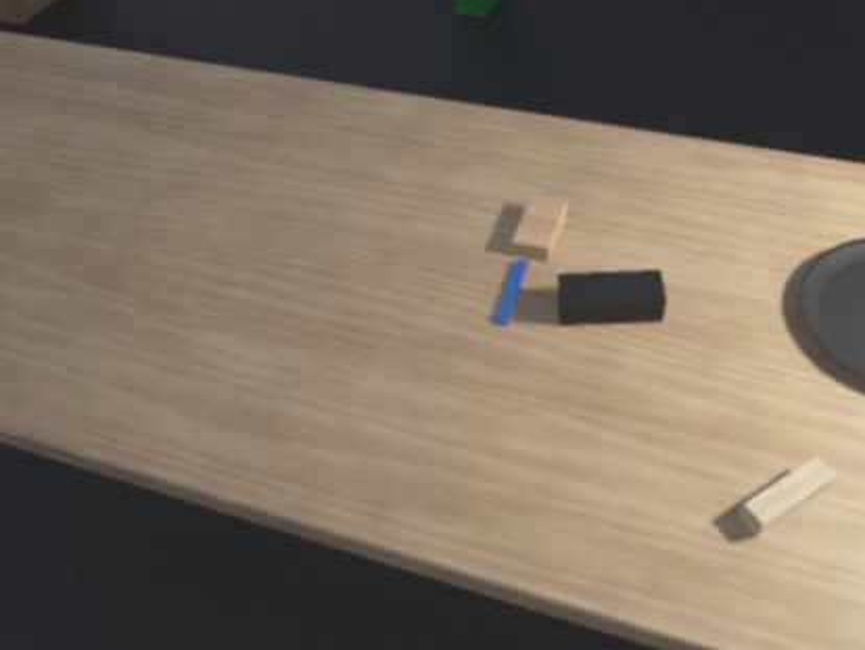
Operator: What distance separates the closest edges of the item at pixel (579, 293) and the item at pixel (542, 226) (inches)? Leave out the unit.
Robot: 1.6
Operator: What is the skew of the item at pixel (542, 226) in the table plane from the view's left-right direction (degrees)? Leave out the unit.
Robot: 69
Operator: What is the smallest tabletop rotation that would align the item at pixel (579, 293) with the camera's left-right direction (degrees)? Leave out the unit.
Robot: 3
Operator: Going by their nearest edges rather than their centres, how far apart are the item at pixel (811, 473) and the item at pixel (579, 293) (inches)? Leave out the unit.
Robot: 6.4
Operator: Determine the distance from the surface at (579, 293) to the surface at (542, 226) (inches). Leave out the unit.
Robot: 3.8
